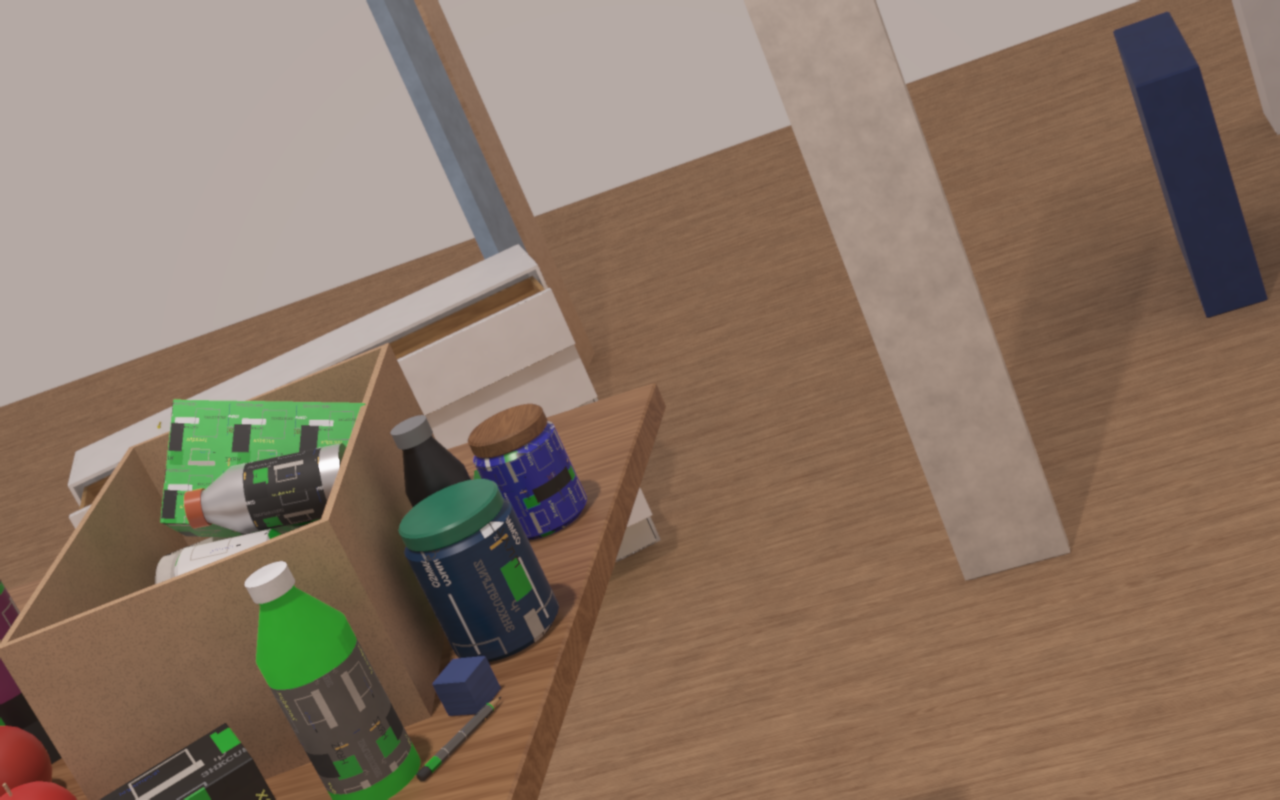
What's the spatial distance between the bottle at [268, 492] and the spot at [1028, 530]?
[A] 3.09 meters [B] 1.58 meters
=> B
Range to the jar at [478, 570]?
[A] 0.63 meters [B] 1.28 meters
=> B
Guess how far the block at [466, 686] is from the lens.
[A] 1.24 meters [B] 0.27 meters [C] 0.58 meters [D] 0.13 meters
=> A
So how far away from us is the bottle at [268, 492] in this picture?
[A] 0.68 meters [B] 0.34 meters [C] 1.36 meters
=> C
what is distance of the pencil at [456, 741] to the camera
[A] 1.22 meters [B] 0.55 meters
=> A
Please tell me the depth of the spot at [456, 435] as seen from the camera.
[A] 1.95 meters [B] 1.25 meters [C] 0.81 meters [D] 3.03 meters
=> D
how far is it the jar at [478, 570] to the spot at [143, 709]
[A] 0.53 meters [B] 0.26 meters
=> B
